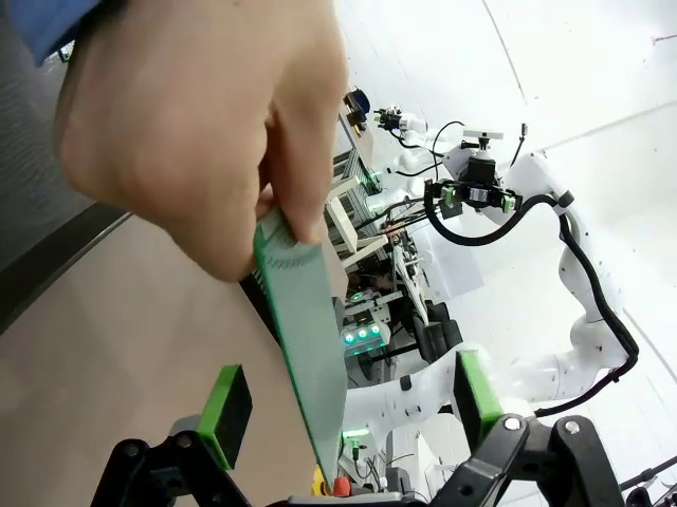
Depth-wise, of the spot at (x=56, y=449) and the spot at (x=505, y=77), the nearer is the spot at (x=56, y=449).
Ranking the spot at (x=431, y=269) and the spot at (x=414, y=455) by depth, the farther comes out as the spot at (x=431, y=269).
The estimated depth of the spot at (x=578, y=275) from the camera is 0.70 m.
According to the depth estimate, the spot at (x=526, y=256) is 4.52 m from the camera.
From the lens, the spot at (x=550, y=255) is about 4.31 m away.
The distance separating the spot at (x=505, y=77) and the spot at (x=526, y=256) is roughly 2.23 m.
